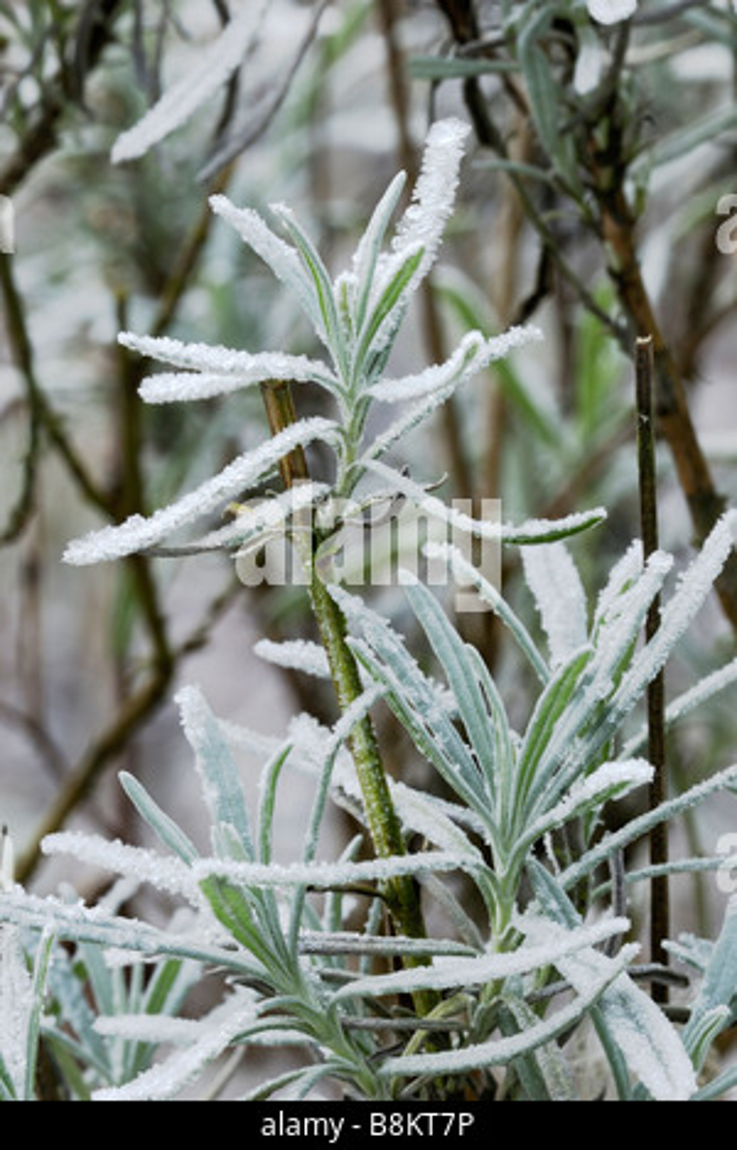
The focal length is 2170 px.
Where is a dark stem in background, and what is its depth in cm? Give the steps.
Pixel: (654, 622)
Edge pixels: (644, 342), (664, 1001)
Size in pixels = √((664 - 644)² + (1001 - 342)²) = 659 px
True size ≈ 8.4 cm
Distance from the camera = focal length · true size / size in pixels = 2170 · 8.4 / 659 = 27.7 cm
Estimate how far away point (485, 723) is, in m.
0.27
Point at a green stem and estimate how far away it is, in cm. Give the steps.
Pixel: (347, 696)
Edge pixels: (273, 382), (431, 1006)
Size in pixels = √((431 - 273)² + (1006 - 382)²) = 644 px
True size ≈ 8.1 cm
Distance from the camera = focal length · true size / size in pixels = 2170 · 8.1 / 644 = 27.3 cm
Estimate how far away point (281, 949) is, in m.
0.26
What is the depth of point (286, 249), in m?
0.27
